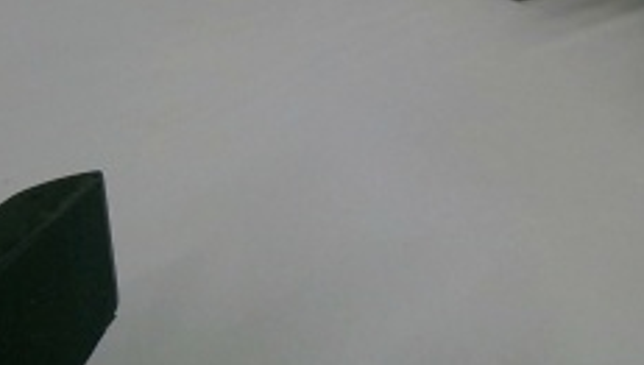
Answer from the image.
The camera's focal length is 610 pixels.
the surface at (98, 280) camera range (centimetres):
8
distance from the surface at (168, 68) to the surface at (550, 62) (centimetres):
19
depth of the surface at (168, 68) (centimetres):
25
the surface at (319, 257) depth (centimetres):
19
the surface at (366, 107) camera range (centimetres):
25
depth to the surface at (550, 62) (centimetres):
31
distance from the surface at (132, 29) to the surface at (62, 43) (centimetres):
3
